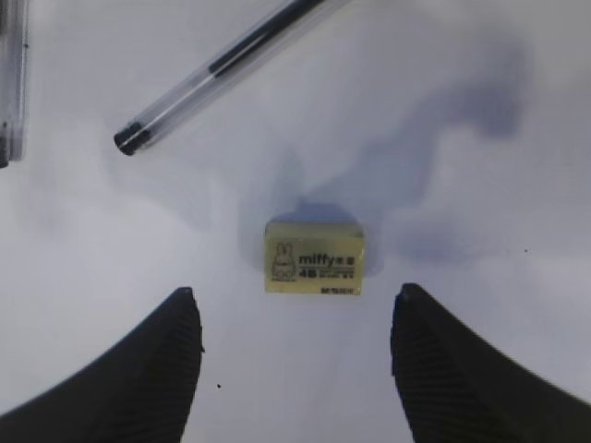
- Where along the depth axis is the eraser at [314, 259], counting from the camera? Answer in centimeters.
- 14 centimeters
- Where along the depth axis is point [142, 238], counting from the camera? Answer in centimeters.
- 16 centimeters
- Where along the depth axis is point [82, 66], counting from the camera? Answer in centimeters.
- 14 centimeters
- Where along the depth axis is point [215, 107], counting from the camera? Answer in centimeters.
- 14 centimeters
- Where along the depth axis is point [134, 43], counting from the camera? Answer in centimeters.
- 14 centimeters
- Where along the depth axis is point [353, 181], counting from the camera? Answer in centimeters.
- 15 centimeters
